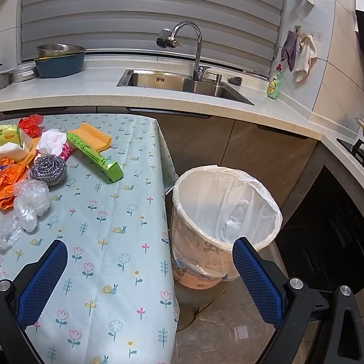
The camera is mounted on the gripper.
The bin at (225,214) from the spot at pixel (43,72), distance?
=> 1.023 meters
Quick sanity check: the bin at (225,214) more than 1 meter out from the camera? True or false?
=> False
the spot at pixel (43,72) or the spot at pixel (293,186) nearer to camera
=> The spot at pixel (43,72)
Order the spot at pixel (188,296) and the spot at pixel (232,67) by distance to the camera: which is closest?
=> The spot at pixel (188,296)
